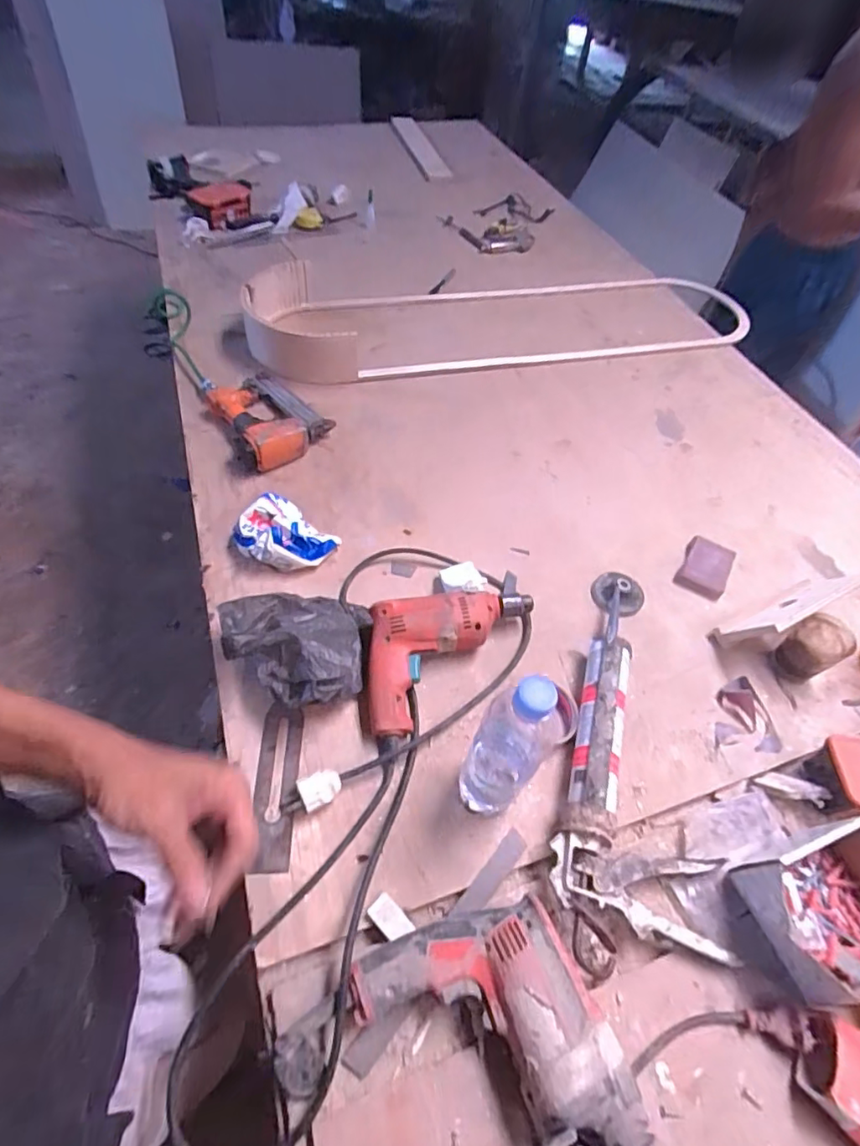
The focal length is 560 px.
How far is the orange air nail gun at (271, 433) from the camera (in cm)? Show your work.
Edges: (249, 378), (298, 459)
True size ~ 16.6 cm
Apparent size = sqrt((298 - 249)**2 + (459 - 378)**2) = 95 px
Depth = focal length * true size / apparent size = 560 * 16.6 / 95 = 97.9 cm
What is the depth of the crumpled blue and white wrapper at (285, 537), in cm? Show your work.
Edges: (244, 510), (318, 566)
True size ~ 13.4 cm
Apparent size = sqrt((318 - 244)**2 + (566 - 510)**2) = 93 px
Depth = focal length * true size / apparent size = 560 * 13.4 / 93 = 80.7 cm
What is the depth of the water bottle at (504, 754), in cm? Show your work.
Edges: (555, 685), (462, 803)
True size ~ 14.5 cm
Apparent size = sqrt((555 - 462)**2 + (803 - 685)**2) = 150 px
Depth = focal length * true size / apparent size = 560 * 14.5 / 150 = 54.1 cm
